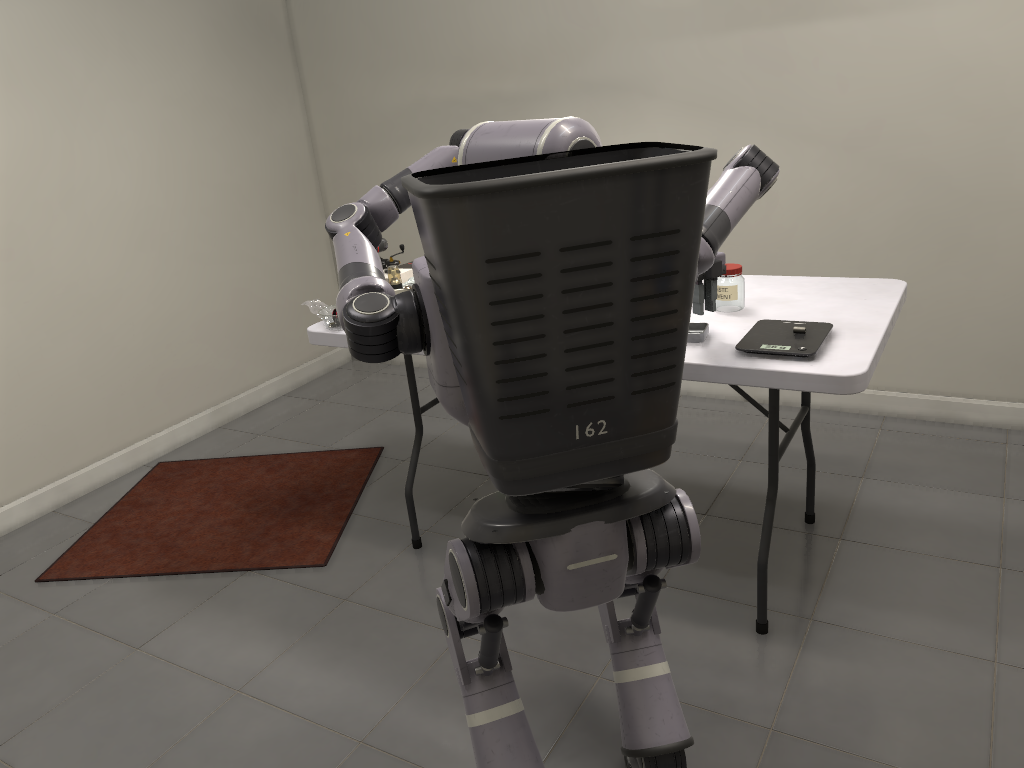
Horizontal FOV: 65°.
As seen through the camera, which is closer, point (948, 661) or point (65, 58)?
point (948, 661)

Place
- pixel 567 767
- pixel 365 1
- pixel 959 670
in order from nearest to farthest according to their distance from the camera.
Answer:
pixel 567 767 < pixel 959 670 < pixel 365 1

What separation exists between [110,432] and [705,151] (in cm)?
299.4

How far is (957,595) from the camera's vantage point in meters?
2.077

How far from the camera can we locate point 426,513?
2.769 meters

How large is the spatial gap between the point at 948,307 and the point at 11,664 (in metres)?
3.165

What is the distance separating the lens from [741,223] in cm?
312.9

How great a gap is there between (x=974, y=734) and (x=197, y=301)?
321.4cm

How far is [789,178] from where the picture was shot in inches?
117.37

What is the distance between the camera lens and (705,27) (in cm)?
294.2

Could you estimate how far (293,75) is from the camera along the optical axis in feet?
12.892

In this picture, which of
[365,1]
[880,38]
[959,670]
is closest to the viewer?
[959,670]

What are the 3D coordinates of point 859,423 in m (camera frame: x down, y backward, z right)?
(0.150, -3.065, 1.315)

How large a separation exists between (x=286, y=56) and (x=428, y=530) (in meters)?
2.519

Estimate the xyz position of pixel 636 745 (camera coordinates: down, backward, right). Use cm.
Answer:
(68.3, -153.1, 23.5)

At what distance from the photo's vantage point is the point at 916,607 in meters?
2.050

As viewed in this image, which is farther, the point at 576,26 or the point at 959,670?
the point at 576,26

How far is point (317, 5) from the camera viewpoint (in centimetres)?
376.0

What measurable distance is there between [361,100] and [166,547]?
223.2 centimetres

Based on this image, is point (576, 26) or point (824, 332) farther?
point (576, 26)

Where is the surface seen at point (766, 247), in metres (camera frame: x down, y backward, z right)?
(-0.525, -3.113, 0.978)

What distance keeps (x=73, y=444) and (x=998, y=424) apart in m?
3.464

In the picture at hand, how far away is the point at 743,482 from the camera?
8.984 ft
